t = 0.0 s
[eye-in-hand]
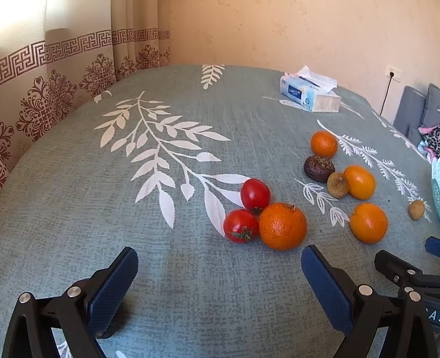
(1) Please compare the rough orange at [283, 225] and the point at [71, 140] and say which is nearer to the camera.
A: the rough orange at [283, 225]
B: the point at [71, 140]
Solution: A
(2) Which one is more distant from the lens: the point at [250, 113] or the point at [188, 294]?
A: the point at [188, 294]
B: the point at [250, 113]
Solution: B
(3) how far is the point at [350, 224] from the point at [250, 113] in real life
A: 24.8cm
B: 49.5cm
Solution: A
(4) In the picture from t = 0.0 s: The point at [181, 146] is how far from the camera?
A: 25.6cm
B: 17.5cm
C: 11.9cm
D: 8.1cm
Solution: A
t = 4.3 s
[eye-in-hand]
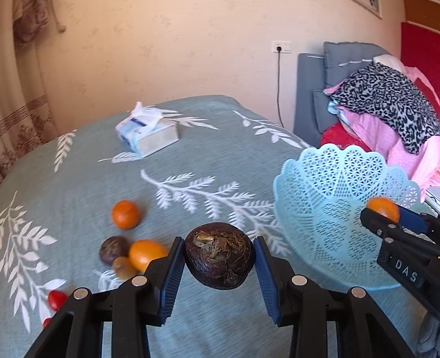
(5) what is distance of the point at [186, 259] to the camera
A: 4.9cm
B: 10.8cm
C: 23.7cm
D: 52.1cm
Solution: B
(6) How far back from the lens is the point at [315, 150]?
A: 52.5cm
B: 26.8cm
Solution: B
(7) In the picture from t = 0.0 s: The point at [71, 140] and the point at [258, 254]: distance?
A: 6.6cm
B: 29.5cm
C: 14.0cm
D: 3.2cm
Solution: B
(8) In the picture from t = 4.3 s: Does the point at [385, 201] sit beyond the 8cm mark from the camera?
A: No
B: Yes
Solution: B
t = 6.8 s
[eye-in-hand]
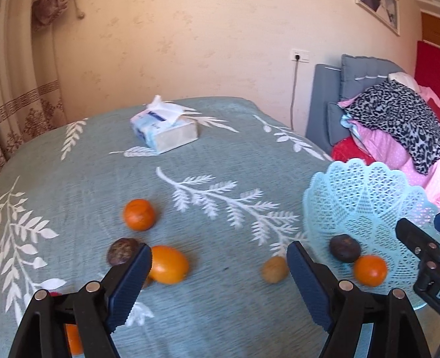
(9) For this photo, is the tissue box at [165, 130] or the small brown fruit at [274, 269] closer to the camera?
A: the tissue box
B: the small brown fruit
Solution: B
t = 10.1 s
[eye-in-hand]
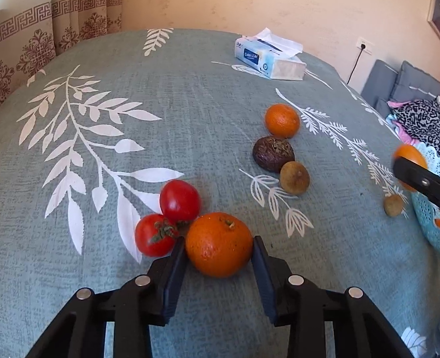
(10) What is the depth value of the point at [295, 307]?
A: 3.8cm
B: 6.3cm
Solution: B
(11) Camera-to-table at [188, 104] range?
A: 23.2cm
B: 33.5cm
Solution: A
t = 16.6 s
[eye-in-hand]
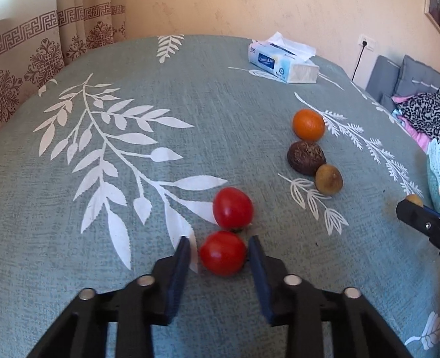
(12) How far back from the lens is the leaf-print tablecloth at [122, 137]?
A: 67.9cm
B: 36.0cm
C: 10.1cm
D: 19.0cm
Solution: D
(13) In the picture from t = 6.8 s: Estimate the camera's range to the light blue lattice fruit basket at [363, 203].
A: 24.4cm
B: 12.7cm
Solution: A
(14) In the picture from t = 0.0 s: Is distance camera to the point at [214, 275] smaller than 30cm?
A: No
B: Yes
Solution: B
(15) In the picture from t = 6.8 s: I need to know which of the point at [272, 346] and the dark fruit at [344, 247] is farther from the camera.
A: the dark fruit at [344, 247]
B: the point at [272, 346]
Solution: A
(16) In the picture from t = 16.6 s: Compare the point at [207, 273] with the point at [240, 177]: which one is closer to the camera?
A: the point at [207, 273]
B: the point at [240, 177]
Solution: A
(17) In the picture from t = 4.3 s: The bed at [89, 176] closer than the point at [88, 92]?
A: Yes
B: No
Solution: A
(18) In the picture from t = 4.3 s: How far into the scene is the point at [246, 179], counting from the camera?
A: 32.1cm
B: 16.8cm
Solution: A
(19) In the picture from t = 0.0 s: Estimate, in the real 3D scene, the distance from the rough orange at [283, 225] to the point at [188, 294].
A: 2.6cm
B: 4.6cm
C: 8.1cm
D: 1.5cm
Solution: C
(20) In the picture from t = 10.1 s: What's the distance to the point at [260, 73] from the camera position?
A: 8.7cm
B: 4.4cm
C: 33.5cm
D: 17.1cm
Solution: C
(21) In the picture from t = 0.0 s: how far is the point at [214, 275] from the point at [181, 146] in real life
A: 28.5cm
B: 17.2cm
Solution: B
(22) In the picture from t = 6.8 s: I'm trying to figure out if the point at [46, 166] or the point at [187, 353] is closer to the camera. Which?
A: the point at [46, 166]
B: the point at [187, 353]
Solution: B
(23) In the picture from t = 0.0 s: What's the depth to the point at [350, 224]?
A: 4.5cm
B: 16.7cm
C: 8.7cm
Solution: B
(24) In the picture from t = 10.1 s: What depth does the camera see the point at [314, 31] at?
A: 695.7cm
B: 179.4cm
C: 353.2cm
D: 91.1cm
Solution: D
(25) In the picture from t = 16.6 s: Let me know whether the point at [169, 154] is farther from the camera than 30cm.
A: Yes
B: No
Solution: B
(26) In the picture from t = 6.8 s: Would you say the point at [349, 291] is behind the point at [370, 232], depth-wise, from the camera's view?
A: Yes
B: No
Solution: B
